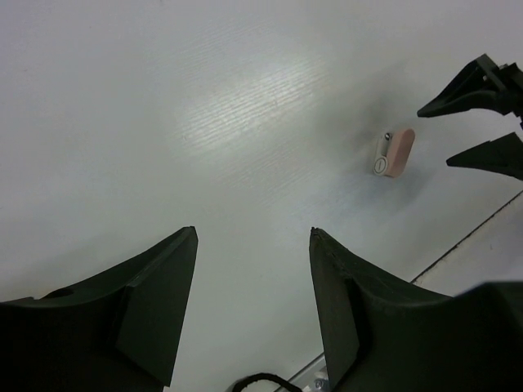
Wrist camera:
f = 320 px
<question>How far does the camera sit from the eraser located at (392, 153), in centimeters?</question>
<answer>40.8 cm</answer>
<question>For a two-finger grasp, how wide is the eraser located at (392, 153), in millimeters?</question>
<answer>42 mm</answer>
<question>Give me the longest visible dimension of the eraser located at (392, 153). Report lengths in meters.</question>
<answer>0.061 m</answer>
